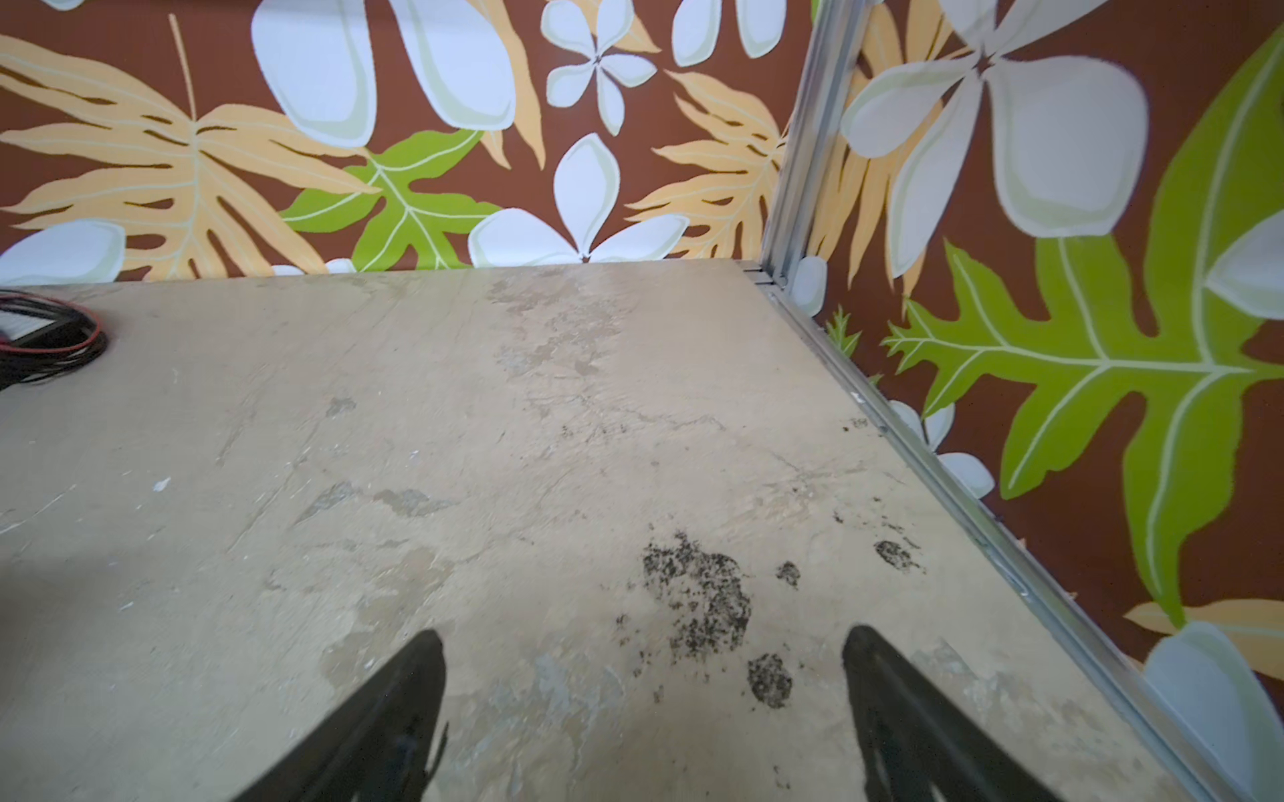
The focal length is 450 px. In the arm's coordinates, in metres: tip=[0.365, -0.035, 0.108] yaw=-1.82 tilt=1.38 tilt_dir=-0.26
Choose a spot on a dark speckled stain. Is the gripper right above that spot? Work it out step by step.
Dark speckled stain: at (693, 580)
Where the gripper would land: (623, 798)
Gap right in the picture ≈ 0.030 m
Gap up in the picture ≈ 0.077 m
Picture right, in the arm's axes = (cos(yaw), sin(yaw)) = (cos(-1.82), sin(-1.82)) = (-0.247, -0.969)
Picture up, in the arm's axes = (-sin(yaw), cos(yaw)) = (0.969, -0.247)
Move = gap right * picture right + gap up * picture up = 0.030 * (-0.247, -0.969) + 0.077 * (0.969, -0.247) = (0.067, -0.048) m
Goal = tip + move = (0.365, -0.035) + (0.067, -0.048) = (0.432, -0.083) m
Distance to move = sqrt(0.067^2 + (-0.048)^2) = 0.082 m
Lined up (within 0.02 m)? 0.082 >= 0.02, so no
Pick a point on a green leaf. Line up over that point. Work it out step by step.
Green leaf: at (416, 218)
Where the gripper would land: (623, 798)
Gap right in the picture ≈ -0.212 m
Gap up in the picture ≈ 0.393 m
Picture right, in the arm's axes = (cos(yaw), sin(yaw)) = (cos(-1.82), sin(-1.82)) = (-0.247, -0.969)
Picture up, in the arm's axes = (-sin(yaw), cos(yaw)) = (0.969, -0.247)
Move = gap right * picture right + gap up * picture up = -0.212 * (-0.247, -0.969) + 0.393 * (0.969, -0.247) = (0.433, 0.108) m
Goal = tip + move = (0.365, -0.035) + (0.433, 0.108) = (0.798, 0.073) m
Distance to move = sqrt(0.433^2 + 0.108^2) = 0.446 m
Lined up before the move (within 0.02 m)? 0.446 >= 0.02, so no
